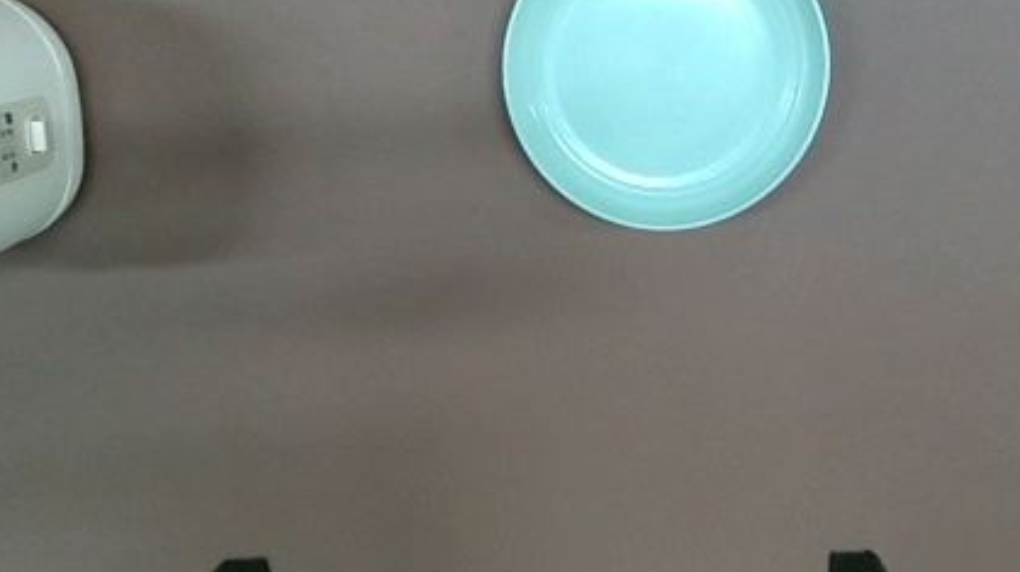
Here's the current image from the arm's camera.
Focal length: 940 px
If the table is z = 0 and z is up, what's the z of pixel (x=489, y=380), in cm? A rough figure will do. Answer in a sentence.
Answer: Its height is 0 cm.
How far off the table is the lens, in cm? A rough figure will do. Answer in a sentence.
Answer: It's 60 cm up.
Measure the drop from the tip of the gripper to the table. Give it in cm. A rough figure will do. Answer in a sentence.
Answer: The tips are 46 cm up.
